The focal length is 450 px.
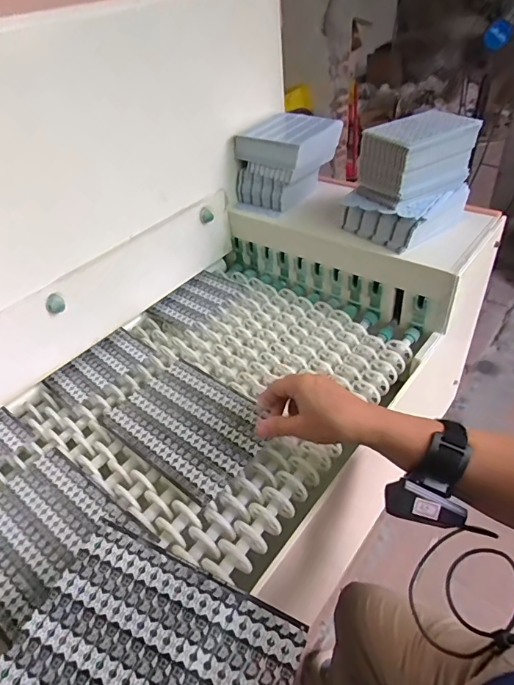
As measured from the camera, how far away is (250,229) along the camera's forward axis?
795mm

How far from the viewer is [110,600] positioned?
1.165 ft

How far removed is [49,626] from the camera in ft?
1.12

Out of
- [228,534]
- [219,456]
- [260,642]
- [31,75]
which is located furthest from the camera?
[31,75]

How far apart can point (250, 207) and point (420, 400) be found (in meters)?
0.51

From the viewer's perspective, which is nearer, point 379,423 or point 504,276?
point 379,423

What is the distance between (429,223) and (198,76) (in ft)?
1.38

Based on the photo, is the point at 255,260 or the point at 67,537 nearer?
the point at 67,537

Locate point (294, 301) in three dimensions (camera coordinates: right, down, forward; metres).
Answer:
(0.062, -0.067, 0.742)

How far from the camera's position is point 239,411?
565 millimetres

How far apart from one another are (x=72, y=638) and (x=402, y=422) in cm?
32.6

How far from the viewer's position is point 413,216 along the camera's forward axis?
0.61m

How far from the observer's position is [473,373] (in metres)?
1.83

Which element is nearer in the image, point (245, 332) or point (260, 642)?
point (260, 642)

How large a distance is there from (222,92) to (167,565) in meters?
0.69

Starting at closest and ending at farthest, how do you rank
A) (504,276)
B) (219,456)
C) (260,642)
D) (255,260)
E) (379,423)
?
(260,642) < (379,423) < (219,456) < (255,260) < (504,276)

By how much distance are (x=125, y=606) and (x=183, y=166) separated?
2.088 ft

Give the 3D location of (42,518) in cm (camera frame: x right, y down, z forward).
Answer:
(-22.9, 18.7, 47.9)

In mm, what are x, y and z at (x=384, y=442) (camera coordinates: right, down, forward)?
(119, 94, 420)

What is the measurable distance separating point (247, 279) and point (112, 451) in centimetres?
38.6

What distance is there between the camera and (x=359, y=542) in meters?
0.71

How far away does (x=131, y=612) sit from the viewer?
1.144ft

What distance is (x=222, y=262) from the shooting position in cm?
87.0
